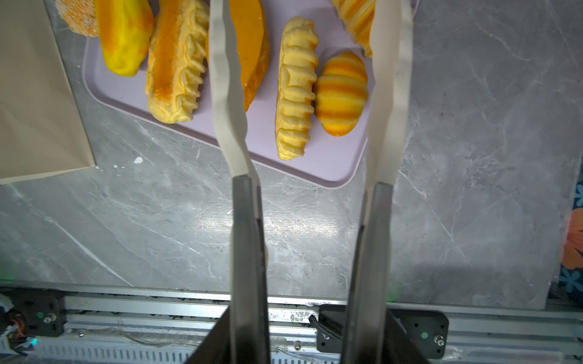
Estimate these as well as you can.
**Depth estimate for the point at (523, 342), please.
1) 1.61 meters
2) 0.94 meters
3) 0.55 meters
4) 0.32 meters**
4)

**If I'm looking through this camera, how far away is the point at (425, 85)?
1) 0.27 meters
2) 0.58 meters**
1)

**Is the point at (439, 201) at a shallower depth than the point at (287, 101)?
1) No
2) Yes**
1)

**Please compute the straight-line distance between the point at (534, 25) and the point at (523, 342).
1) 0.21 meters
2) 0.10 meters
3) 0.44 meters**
3)

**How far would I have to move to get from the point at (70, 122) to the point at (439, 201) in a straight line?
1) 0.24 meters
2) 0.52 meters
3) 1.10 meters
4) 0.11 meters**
2)

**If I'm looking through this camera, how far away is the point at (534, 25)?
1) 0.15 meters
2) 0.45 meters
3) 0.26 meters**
3)

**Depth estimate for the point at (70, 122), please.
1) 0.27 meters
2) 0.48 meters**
1)

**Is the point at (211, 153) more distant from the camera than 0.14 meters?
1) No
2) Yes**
2)

